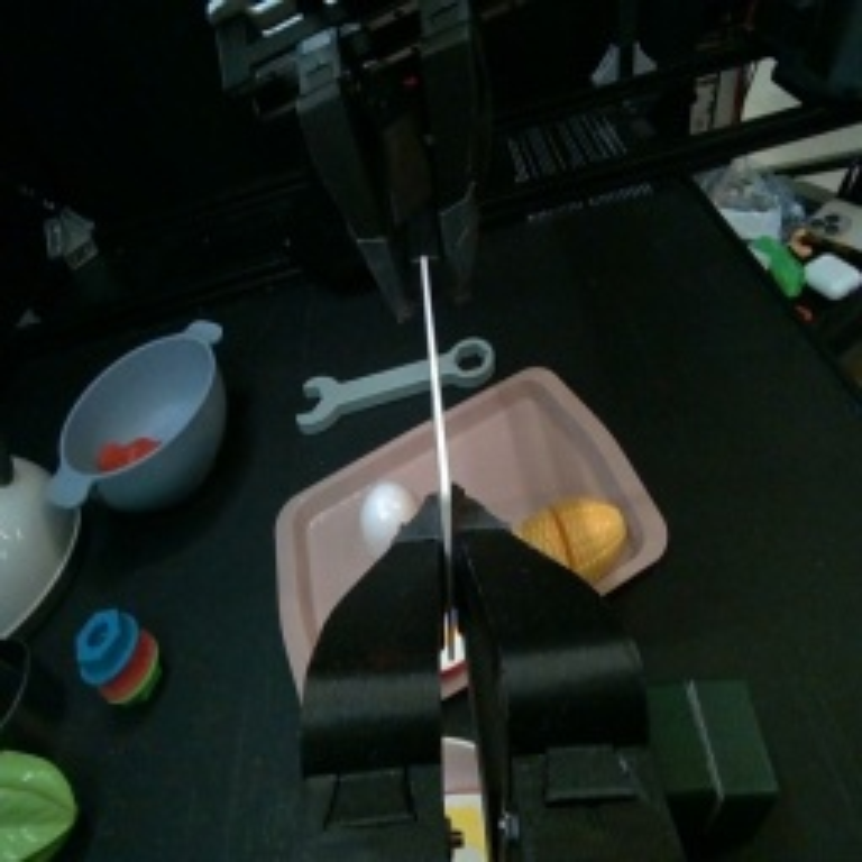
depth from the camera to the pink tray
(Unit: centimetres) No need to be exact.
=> roughly 38 centimetres
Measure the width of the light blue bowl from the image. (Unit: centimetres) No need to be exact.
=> roughly 12 centimetres
